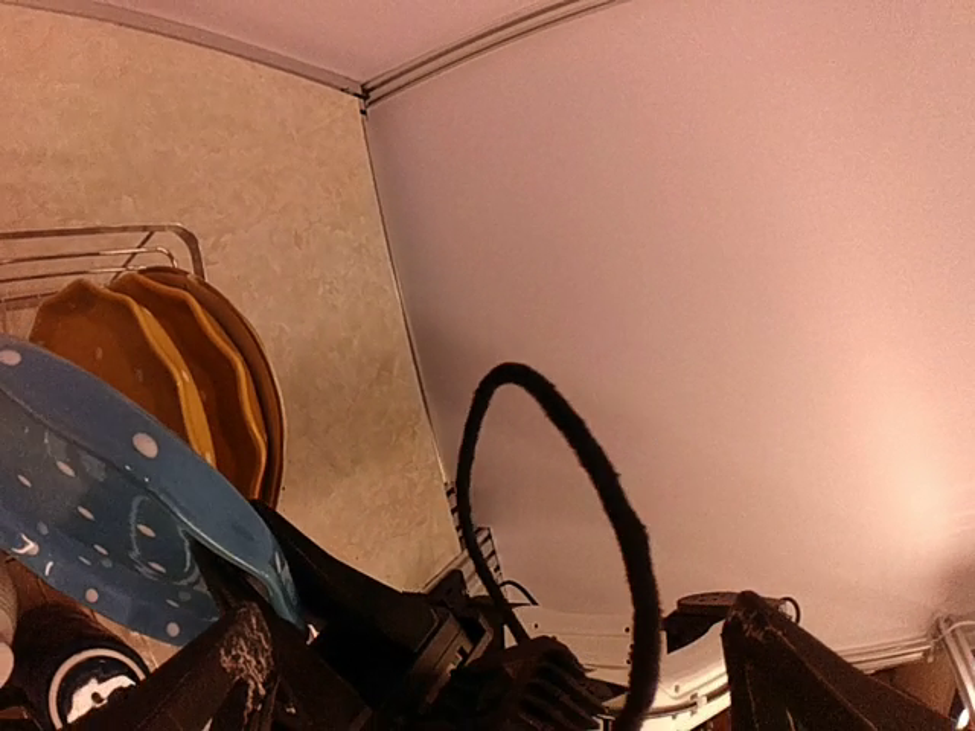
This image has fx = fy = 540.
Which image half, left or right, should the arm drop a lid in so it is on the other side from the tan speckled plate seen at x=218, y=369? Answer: Right.
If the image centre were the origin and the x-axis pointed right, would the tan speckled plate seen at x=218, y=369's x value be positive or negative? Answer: Negative.
